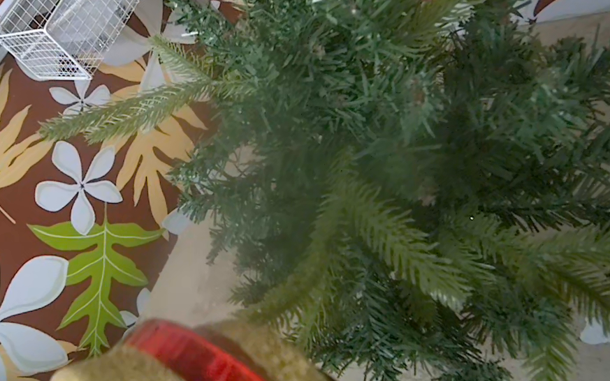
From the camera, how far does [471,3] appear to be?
231mm

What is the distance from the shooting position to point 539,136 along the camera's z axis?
0.223 metres

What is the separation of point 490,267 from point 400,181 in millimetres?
115

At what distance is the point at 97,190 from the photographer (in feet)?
2.375

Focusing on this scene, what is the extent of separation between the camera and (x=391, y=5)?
230mm

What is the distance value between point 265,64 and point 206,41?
0.084 m

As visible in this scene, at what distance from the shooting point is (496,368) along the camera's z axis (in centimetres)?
28.4

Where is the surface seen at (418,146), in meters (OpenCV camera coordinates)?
(0.047, -0.019, 0.230)

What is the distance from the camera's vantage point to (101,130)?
0.855ft

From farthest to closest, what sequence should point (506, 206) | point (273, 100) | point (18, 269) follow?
point (18, 269) → point (506, 206) → point (273, 100)

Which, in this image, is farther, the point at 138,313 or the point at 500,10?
the point at 138,313

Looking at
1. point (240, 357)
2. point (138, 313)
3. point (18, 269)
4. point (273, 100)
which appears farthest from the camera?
point (138, 313)

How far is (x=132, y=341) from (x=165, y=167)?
0.783 m

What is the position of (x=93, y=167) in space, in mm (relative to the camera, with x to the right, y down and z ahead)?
(-345, -35, 715)

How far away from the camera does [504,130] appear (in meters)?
0.229

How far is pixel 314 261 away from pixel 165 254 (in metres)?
0.668

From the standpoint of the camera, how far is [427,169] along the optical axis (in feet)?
0.728

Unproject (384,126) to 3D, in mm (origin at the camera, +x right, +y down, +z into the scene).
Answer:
(35, -29, 243)

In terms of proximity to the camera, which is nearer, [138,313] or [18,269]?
[18,269]

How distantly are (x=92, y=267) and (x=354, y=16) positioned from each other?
67.5 cm

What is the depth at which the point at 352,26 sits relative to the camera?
20.0 centimetres

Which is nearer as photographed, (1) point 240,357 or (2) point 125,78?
(1) point 240,357

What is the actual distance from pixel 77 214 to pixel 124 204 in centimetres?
8.5
